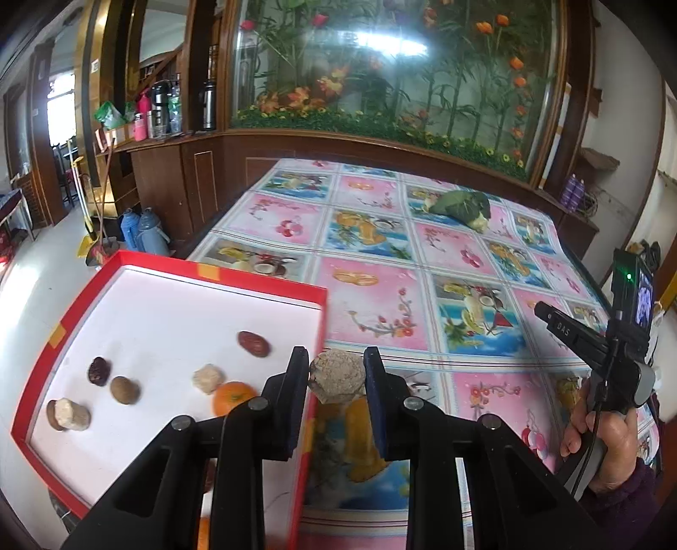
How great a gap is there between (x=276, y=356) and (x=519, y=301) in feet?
1.11

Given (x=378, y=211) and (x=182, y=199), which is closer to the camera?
(x=378, y=211)

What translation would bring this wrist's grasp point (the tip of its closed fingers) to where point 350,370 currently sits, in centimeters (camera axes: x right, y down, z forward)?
(0.7, 0.1, -2.2)

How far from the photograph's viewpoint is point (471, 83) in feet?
2.96

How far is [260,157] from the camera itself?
1207mm

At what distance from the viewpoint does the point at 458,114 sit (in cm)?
103.6

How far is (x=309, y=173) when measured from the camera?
0.55m

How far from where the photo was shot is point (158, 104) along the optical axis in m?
1.03

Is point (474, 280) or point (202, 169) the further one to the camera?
point (202, 169)

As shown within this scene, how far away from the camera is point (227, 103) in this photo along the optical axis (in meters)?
1.04

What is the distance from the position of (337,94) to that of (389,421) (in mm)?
1371

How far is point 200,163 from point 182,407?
1.40 m

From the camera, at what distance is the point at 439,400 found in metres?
0.20

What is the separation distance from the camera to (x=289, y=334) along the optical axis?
232 millimetres

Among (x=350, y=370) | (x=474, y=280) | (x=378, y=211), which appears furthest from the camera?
(x=378, y=211)

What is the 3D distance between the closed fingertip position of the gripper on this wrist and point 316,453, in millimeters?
92

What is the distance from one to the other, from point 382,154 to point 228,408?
1265mm

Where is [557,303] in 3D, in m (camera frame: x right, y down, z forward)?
(0.375, 0.029, 0.324)

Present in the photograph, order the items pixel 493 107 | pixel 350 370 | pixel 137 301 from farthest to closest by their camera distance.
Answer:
pixel 493 107 → pixel 137 301 → pixel 350 370

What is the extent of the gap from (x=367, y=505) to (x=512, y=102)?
1.69 m

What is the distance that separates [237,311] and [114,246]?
1940 mm

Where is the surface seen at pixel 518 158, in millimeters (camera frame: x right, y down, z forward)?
(1040, -730, 1082)

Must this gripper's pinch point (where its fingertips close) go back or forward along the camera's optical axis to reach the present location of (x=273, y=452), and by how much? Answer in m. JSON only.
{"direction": "back", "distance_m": 0.064}

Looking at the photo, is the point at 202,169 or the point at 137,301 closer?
the point at 137,301

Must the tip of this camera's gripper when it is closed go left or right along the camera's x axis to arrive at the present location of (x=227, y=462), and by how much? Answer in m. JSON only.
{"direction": "left", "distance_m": 0.028}

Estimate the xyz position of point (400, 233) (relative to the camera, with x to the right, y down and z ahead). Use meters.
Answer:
(0.105, -0.085, 0.407)

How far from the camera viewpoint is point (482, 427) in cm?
6.2
